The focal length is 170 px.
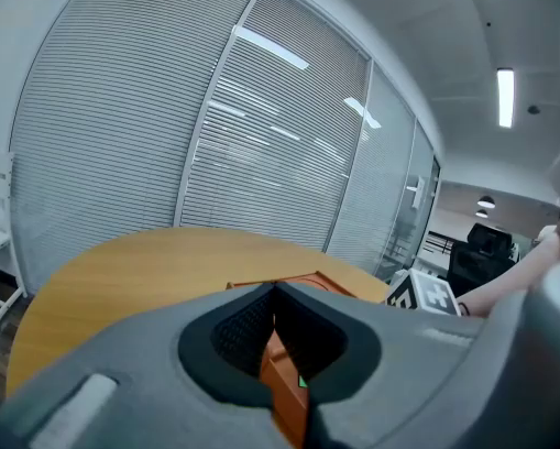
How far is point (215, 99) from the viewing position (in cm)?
64.4

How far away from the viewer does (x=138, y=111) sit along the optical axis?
50.7 centimetres

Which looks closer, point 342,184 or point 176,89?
point 176,89

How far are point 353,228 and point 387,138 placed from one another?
98.1cm

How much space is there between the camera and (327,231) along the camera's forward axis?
1.32 metres

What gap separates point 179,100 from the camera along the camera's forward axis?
22.73 inches

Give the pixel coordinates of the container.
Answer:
(282,379)

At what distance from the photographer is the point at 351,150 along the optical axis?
1166 millimetres

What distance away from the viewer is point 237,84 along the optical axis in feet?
2.15

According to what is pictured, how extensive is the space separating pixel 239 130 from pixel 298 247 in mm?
678

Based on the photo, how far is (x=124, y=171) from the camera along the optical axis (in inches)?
22.62

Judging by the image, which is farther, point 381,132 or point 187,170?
point 381,132

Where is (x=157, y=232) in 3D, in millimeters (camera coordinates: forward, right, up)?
(522, -438, -40)

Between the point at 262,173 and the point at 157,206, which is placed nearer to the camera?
the point at 157,206

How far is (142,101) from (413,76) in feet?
9.50

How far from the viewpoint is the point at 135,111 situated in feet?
1.65

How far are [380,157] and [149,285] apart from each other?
71.26 inches

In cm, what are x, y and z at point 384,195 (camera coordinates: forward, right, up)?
(158.4, 111.6, 28.7)
